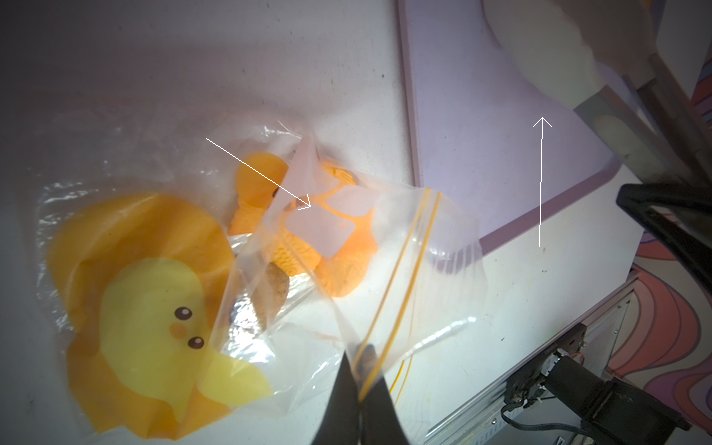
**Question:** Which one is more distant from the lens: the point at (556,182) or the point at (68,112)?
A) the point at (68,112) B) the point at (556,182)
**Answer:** B) the point at (556,182)

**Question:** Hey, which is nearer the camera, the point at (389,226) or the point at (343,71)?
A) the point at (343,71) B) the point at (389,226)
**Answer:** A) the point at (343,71)

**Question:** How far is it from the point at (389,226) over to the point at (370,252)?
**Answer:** 23 millimetres.

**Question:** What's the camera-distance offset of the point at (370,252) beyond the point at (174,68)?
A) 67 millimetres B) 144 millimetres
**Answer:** A) 67 millimetres

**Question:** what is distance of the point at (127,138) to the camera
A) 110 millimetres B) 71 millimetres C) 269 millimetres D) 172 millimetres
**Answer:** A) 110 millimetres

